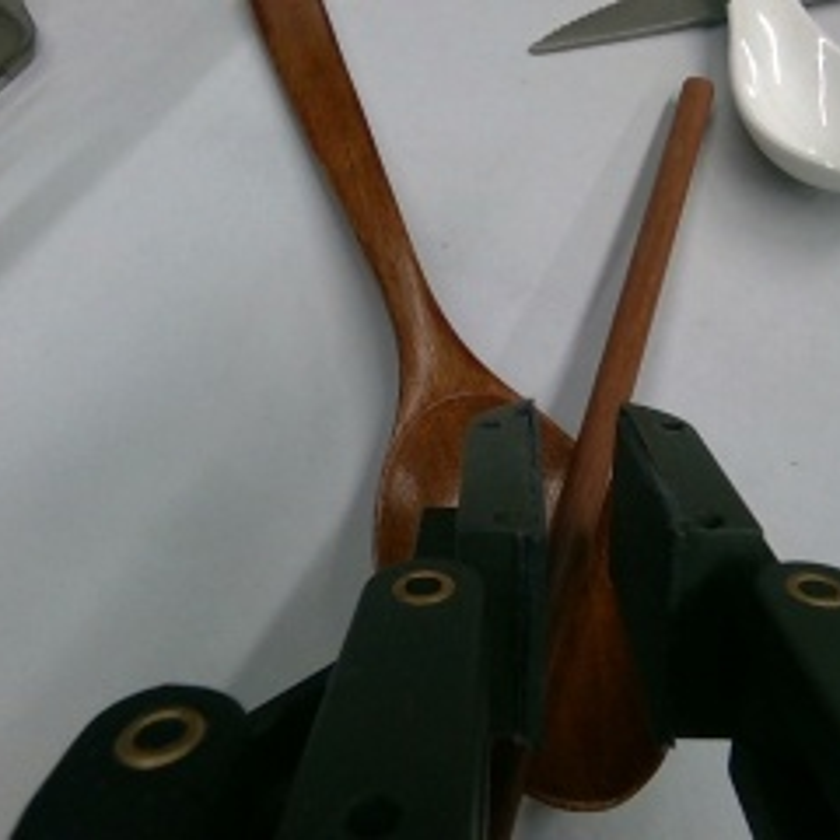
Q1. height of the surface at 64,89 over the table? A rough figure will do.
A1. Relative to the table, the height of the surface at 64,89 is 0 cm.

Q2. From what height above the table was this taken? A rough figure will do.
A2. The lens's height over the table is 13 cm.

